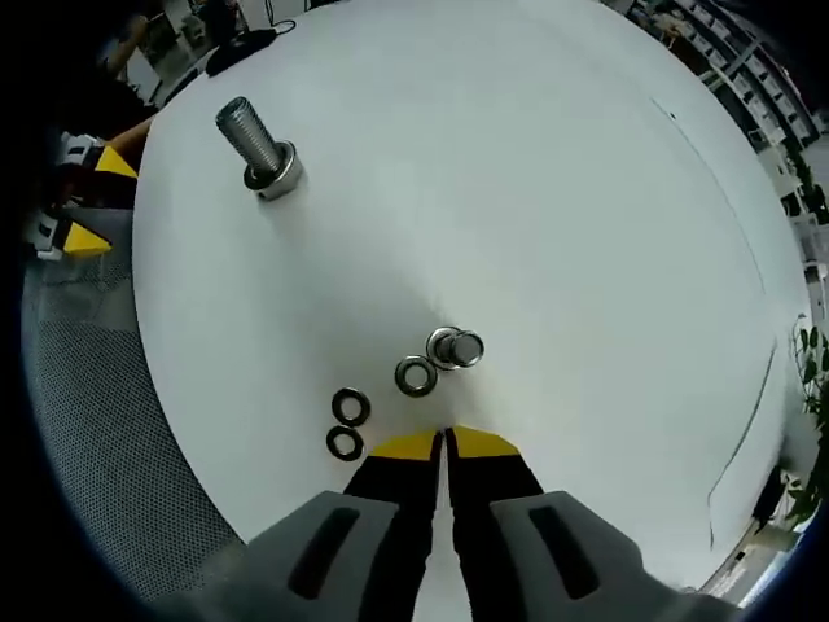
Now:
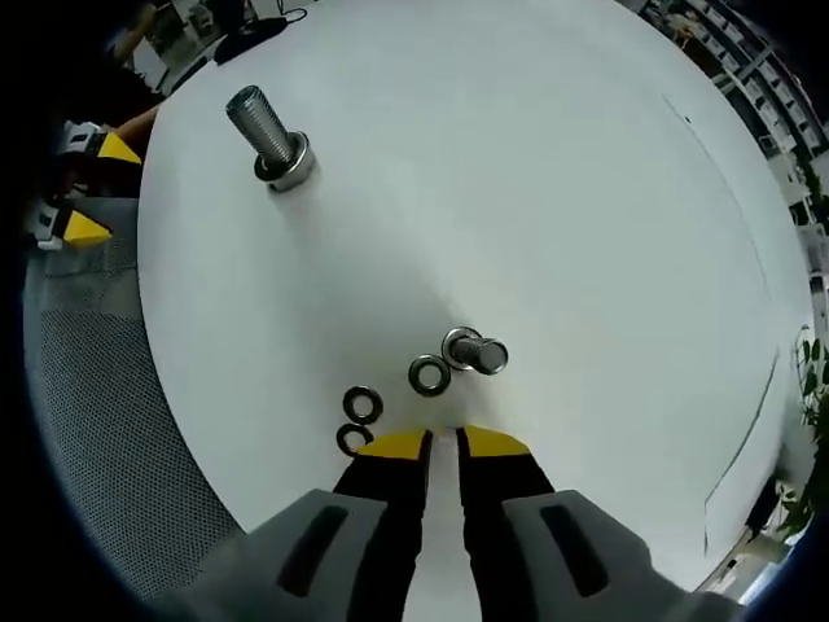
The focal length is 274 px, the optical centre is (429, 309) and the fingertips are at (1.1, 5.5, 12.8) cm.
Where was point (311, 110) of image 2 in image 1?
[301, 119]
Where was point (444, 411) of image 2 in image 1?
[432, 411]
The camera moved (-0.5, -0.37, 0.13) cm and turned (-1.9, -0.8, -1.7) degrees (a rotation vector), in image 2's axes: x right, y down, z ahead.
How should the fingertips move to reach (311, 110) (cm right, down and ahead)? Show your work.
Same point in image 1: (301, 119)
Lens distortion: too large to triangulate
Depth by eye ≈ 14.2 cm
Right of the camera ≈ -8.3 cm
Down from the camera ≈ -14.0 cm
From the fingertips = (right, down, depth) - fingertips = (-8.3, -14.0, 14.2) - (1.1, 5.5, 12.8) = (-9.4, -19.5, 1.4) cm
Is that point where the fingertips would close? no
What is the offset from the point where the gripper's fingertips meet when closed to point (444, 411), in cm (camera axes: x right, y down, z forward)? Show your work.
Same point in image 1: (432, 411)
Lens distortion: small
Without the rotation = (432, 411) rotated by (1.9, 0.8, 1.7) degrees = (433, 401)
Shift in x = 433 - 444 = -11 px
Pixels from centre = 433 - 429 = 4 px
Depth = (focal length × move right - pixels from centre × move ahead) / shift = (274 × (-0.5) - 4 × 0.13) / (-11) = (-137 - 0.52) / (-11) = -137.52 / (-11) = 12.5 cm
Right of the camera ≈ 0.7 cm
Down from the camera ≈ 4.9 cm
From the fingertips = (right, down, depth) - fingertips = (0.7, 4.9, 12.5) - (1.1, 5.5, 12.8) = (-0.4, -0.6, -0.3) cm
Is that point where the fingertips would close? yes
